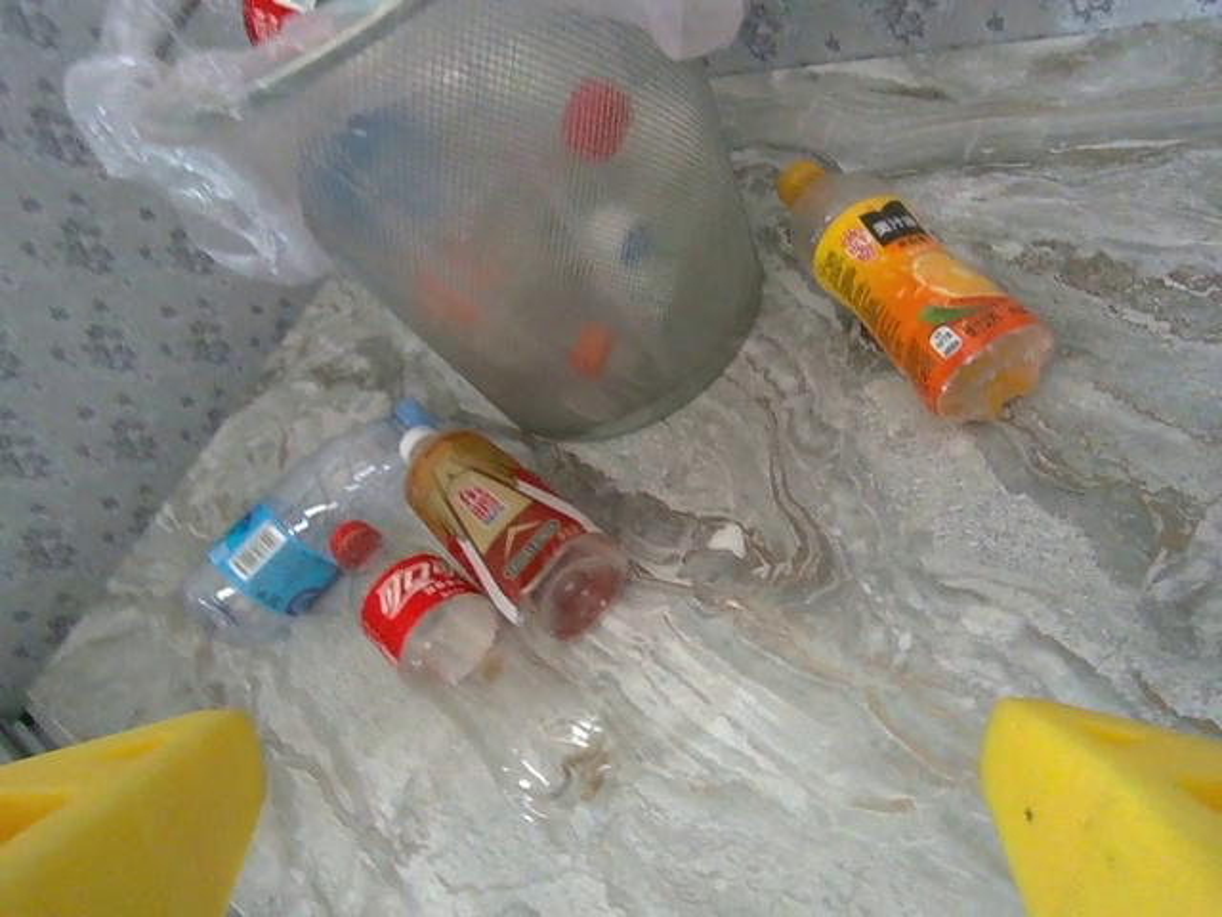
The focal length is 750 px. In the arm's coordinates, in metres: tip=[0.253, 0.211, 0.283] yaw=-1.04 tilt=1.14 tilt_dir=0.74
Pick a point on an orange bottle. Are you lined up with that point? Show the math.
Orange bottle: at (917, 306)
Where the gripper would land if lowered straight down: below the image
Error right in the image ≈ 0.074 m
Error up in the image ≈ 0.250 m
Image right, in the arm's axes = (cos(yaw), sin(yaw)) = (cos(-1.04), sin(-1.04)) = (0.506, -0.862)
Image up, in the arm's axes = (-sin(yaw), cos(yaw)) = (0.862, 0.506)
Move = error right · image right + error up · image up = 0.074 · (0.506, -0.862) + 0.250 · (0.862, 0.506) = (0.253, 0.063) m
Target = tip + move = (0.253, 0.211) + (0.253, 0.063) = (0.506, 0.274) m
Distance to move = √(0.253² + 0.063²) = 0.261 m
Lined up (within 0.02 m)? 0.261 ≥ 0.02, so no
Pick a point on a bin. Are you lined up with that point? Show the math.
Bin: at (516, 211)
Where the gripper would land if lowered straight down: below the image
Error right in the image ≈ -0.078 m
Error up in the image ≈ 0.258 m
Image right, in the arm's axes = (cos(yaw), sin(yaw)) = (cos(-1.04), sin(-1.04)) = (0.506, -0.862)
Image up, in the arm's axes = (-sin(yaw), cos(yaw)) = (0.862, 0.506)
Move = error right · image right + error up · image up = -0.078 · (0.506, -0.862) + 0.258 · (0.862, 0.506) = (0.183, 0.198) m
Target = tip + move = (0.253, 0.211) + (0.183, 0.198) = (0.436, 0.409) m
Distance to move = √(0.183² + 0.198²) = 0.270 m
Lined up (within 0.02 m)? 0.270 ≥ 0.02, so no
